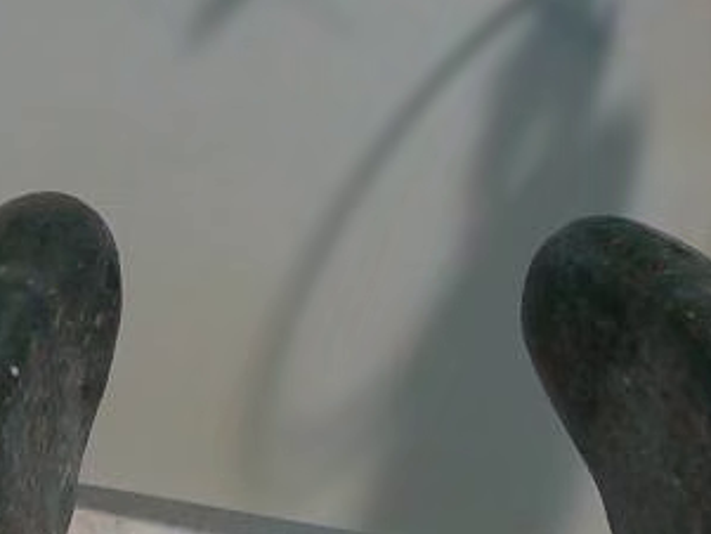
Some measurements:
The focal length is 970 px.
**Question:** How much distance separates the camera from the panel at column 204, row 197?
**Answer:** The panel at column 204, row 197 sits about 0.206 m away.

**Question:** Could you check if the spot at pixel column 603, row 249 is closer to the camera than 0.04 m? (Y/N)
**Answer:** N.

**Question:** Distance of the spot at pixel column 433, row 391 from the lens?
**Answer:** The depth is 0.229 m.

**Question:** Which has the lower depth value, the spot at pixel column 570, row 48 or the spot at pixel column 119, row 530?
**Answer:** the spot at pixel column 570, row 48

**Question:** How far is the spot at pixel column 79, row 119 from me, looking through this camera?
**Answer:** Approximately 0.198 m.

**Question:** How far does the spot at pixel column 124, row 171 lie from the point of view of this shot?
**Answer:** About 0.203 m from the camera.

